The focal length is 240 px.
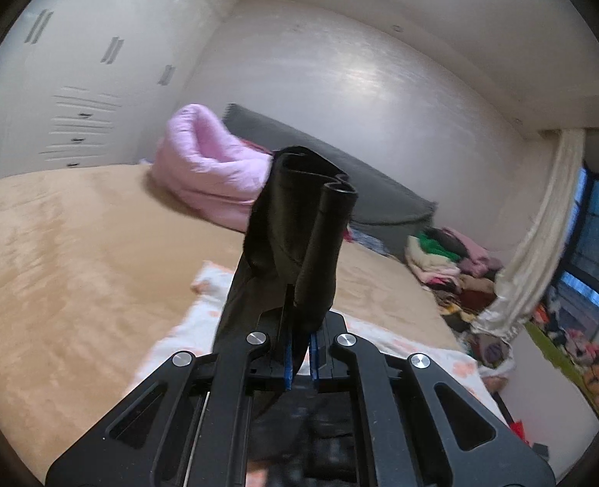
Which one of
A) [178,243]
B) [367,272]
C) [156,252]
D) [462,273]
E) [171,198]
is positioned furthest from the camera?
[462,273]

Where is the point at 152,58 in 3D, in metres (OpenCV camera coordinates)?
(-1.333, -1.647, 1.331)

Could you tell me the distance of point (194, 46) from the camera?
5.528ft

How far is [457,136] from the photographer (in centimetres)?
192.3

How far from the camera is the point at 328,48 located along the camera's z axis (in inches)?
71.65

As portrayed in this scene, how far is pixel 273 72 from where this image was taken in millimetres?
1951

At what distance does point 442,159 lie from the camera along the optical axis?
201.2 cm

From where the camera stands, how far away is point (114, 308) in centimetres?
33.6

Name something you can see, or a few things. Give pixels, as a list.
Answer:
- bunched cuff (312,206)

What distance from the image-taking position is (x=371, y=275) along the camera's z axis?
126.6cm

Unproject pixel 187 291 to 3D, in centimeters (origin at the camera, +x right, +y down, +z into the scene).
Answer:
(-25.9, 11.2, 50.2)

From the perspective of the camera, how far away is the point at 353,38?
5.753ft

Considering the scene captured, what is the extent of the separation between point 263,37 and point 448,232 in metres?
2.770

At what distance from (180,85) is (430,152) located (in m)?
2.805

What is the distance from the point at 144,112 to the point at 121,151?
18.24 inches

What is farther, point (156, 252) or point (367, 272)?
point (367, 272)

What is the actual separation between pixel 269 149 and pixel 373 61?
4.799 ft

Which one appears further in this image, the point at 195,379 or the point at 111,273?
the point at 111,273
